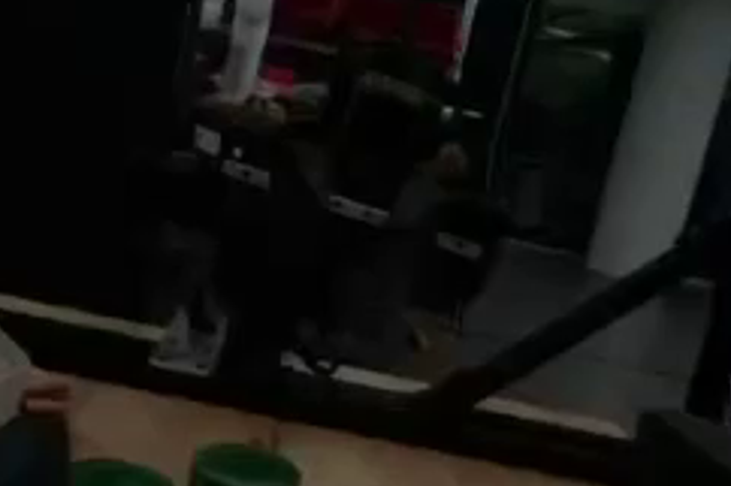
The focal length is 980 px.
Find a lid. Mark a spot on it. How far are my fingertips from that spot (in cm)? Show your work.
Where the fingertips would meet: pixel (366, 460), depth ≈ 11.0 cm
Lid: pixel (246, 481), depth ≈ 38.0 cm
Forward = object depth - fingertip depth = 38.0 - 11.0 = 27.0 cm
Right of the fingertips ≈ -2.1 cm
Down from the fingertips ≈ 5.5 cm
Total distance = √(forward² + right² + down²) = √(27.0² + (-2.1)² + 5.5²) = 27.6 cm
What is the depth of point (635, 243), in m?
4.650
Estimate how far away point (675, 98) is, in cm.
453.7
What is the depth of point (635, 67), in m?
4.538
